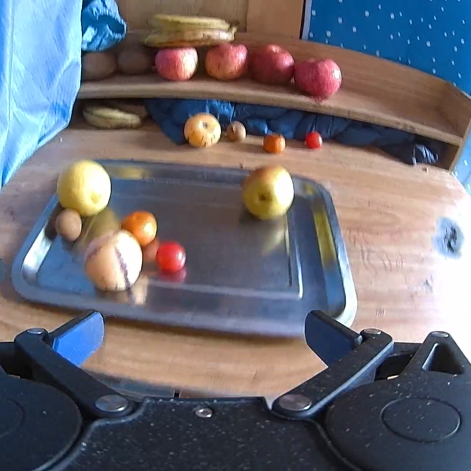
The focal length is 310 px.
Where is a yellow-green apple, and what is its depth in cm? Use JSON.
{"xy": [268, 191], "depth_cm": 28.6}
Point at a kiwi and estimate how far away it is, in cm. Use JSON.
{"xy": [236, 131], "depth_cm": 41.7}
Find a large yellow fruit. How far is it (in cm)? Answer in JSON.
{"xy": [83, 187], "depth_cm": 28.4}
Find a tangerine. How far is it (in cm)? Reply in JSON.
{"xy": [274, 143], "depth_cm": 40.3}
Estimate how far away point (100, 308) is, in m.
0.23
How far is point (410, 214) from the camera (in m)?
0.34
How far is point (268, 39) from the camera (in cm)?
42.5
